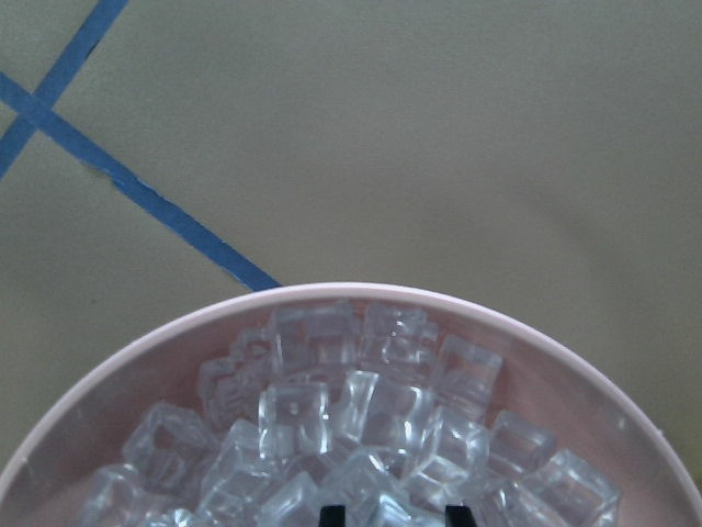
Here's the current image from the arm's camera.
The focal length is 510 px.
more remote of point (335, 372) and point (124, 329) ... Point (124, 329)
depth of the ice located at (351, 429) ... 16.0 cm
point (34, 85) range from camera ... 21.9 cm
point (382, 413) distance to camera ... 15.9 cm
